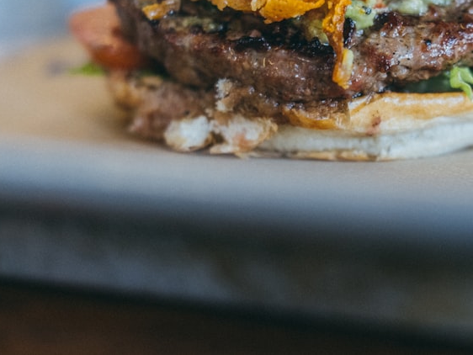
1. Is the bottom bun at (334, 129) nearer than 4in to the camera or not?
no
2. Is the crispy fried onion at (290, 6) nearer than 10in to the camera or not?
yes
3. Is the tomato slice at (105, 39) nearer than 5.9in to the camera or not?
no
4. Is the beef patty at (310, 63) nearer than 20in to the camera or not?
yes
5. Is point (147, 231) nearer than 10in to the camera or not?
yes
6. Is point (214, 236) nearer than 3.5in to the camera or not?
no
